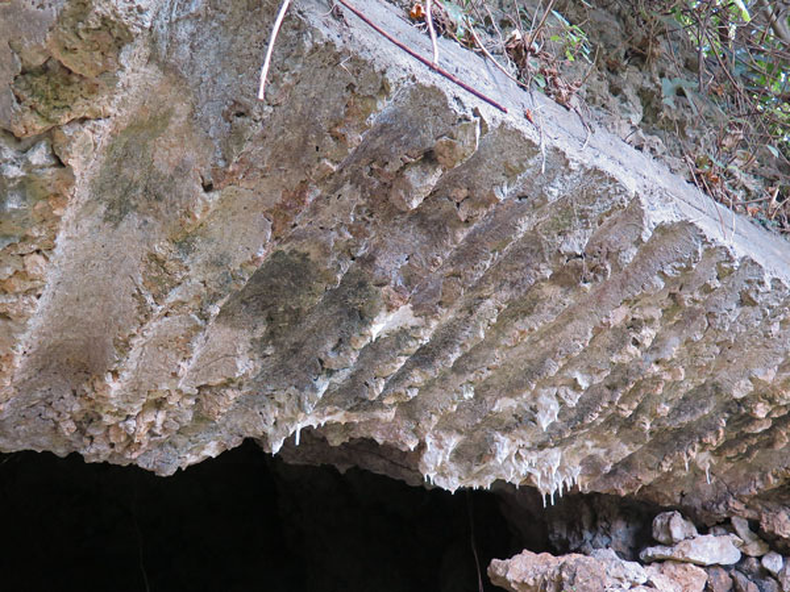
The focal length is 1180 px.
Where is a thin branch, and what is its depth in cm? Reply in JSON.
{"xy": [491, 57], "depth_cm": 353.7}
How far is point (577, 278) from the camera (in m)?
3.926
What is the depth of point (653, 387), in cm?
460.1
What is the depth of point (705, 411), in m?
4.868
